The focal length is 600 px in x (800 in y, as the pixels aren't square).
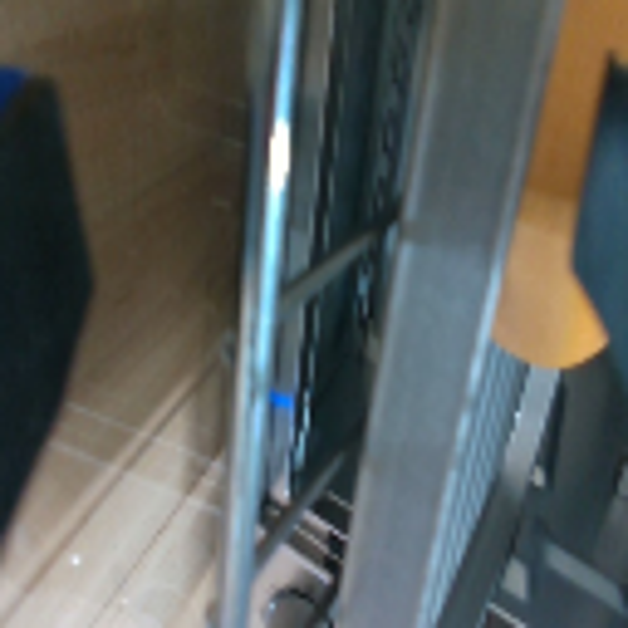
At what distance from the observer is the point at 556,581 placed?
25.0cm

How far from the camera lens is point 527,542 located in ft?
0.856

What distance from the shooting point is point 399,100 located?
0.280 metres

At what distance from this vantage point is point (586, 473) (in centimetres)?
28.1

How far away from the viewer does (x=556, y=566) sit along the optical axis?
0.254 m
